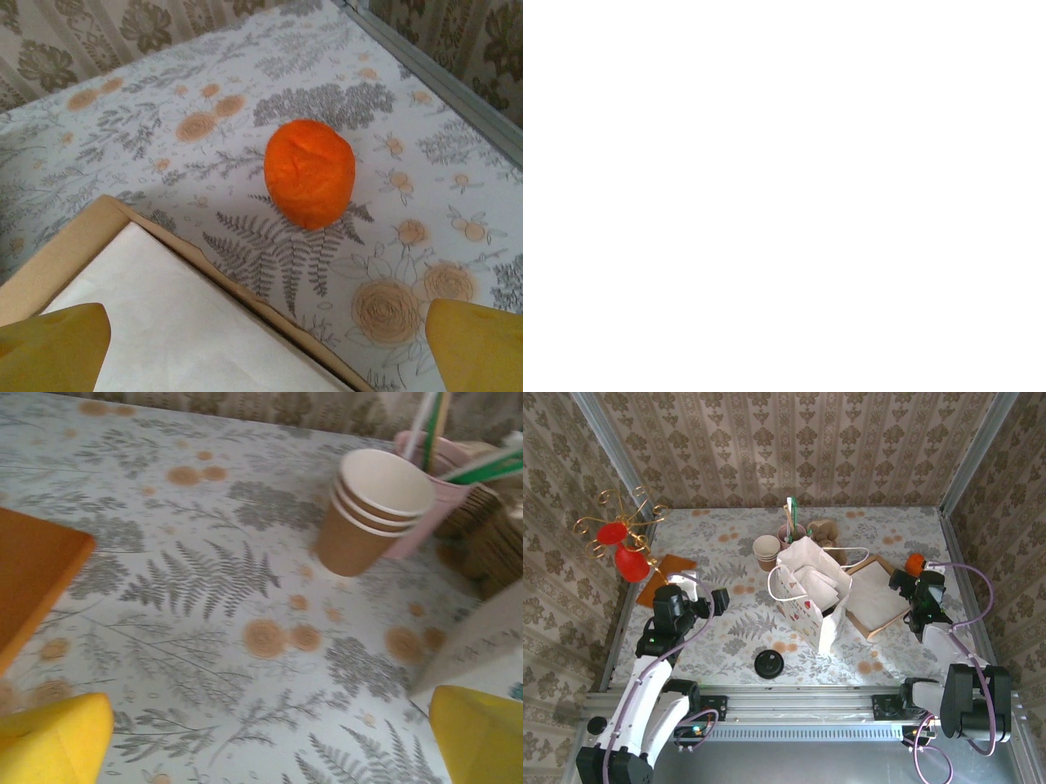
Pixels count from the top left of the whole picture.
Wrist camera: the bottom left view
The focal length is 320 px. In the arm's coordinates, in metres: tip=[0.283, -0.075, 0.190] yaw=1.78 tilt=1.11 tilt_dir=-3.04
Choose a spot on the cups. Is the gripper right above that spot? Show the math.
Cups: pixel (372, 514)
Where the gripper would land: (219, 777)
Error right in the image ~ 0.103 m
Error up in the image ~ 0.181 m
Image right, in the arm's axes = (cos(yaw), sin(yaw)) = (cos(1.78), sin(1.78)) = (-0.208, 0.978)
Image up, in the arm's axes = (-sin(yaw), cos(yaw)) = (-0.978, -0.208)
Move = error right * image right + error up * image up = 0.103 * (-0.208, 0.978) + 0.181 * (-0.978, -0.208) = (-0.198, 0.063) m
New position = tip + move = (0.283, -0.075) + (-0.198, 0.063) = (0.085, -0.012) m
Distance to move = sqrt((-0.198)**2 + 0.063**2) = 0.208 m
Lined up (within 0.02 m)? 0.208 >= 0.02, so no
